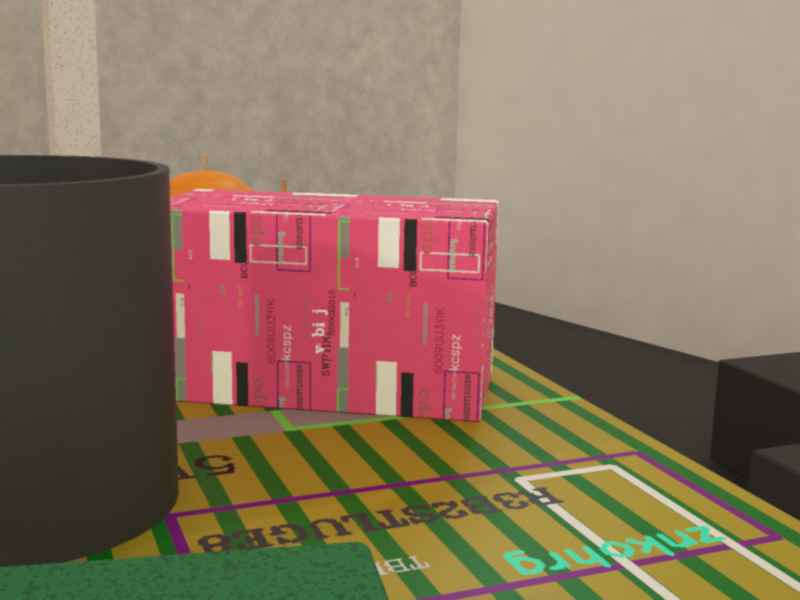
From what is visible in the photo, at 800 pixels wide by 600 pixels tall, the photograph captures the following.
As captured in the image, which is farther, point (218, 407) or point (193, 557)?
point (218, 407)

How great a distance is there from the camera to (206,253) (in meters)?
0.378

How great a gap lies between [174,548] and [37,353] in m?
0.064

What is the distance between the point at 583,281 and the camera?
392.4cm

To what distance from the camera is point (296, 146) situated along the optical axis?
3.908 m

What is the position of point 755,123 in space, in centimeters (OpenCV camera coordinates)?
(112.7, -55.9, 327.0)

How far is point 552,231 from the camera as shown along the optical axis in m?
4.019

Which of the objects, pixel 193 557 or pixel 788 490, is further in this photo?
pixel 788 490

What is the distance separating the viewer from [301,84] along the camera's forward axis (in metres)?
3.872

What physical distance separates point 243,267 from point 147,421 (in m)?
0.109

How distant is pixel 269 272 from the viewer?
376mm

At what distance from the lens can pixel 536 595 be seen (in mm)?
253

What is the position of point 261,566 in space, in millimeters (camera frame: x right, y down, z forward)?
(-28, 54, 210)

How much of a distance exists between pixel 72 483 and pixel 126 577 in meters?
0.065

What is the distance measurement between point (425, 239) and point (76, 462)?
151mm

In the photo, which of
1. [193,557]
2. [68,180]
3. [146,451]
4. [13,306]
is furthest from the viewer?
[68,180]

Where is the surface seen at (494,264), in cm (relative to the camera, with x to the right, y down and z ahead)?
(3.8, -1.4, 41.6)

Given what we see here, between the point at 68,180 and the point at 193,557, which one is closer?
the point at 193,557

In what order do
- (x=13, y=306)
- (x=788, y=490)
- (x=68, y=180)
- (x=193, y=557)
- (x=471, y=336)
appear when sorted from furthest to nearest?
(x=788, y=490)
(x=471, y=336)
(x=68, y=180)
(x=13, y=306)
(x=193, y=557)

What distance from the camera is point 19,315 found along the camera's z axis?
0.810ft

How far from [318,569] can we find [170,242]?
11.7cm

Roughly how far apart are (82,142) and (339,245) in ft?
6.697

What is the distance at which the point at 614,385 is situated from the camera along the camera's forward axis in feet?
10.496
